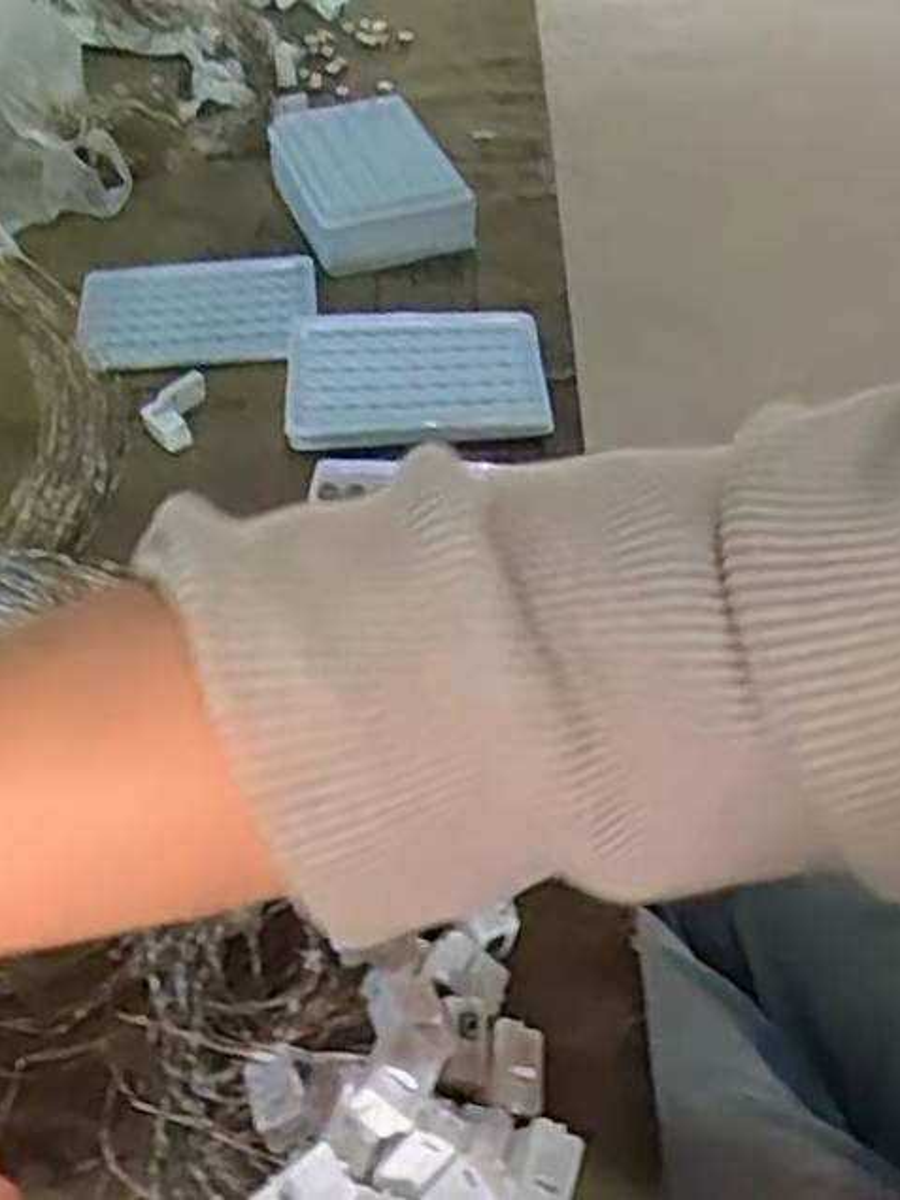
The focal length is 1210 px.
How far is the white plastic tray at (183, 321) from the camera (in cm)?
68.4
